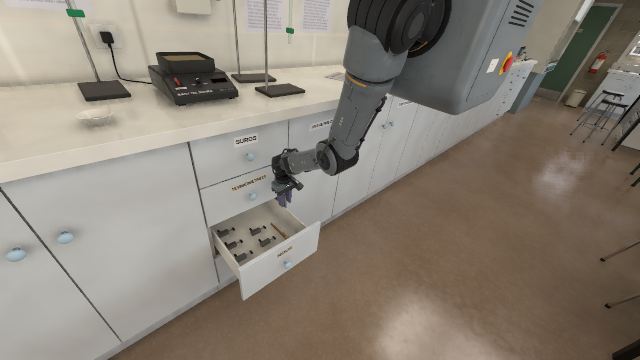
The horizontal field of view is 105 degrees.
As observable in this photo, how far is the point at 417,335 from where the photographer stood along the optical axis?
1263 millimetres

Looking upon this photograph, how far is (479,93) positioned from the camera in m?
0.52

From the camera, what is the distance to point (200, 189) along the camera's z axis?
2.982ft

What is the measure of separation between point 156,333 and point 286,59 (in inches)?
64.65

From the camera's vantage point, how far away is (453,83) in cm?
43.6

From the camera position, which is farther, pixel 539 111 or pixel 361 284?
pixel 539 111

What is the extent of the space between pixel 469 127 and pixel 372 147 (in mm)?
2283

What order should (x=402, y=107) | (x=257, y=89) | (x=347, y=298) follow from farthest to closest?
(x=402, y=107) → (x=347, y=298) → (x=257, y=89)

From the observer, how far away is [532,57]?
443.2 centimetres

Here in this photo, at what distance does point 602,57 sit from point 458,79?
8.32 m

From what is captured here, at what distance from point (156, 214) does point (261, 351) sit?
2.592 feet

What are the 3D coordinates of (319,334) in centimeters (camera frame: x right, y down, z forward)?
(-0.2, 76.5, 121.9)

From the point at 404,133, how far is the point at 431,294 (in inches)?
44.53

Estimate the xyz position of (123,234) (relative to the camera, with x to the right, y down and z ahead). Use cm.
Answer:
(-63.1, 17.5, 79.0)

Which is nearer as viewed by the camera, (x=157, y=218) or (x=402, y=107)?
(x=157, y=218)

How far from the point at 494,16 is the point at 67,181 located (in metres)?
0.98

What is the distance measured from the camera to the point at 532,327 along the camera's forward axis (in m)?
1.36

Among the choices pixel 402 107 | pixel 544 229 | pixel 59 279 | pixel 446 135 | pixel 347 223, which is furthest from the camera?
pixel 446 135

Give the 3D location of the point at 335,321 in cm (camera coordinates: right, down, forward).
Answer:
(8.0, 73.5, 127.8)

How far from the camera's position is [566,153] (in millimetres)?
3507

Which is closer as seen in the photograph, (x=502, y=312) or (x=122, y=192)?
(x=122, y=192)

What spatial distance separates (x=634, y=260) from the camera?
1876 millimetres

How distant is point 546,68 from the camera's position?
446.0cm
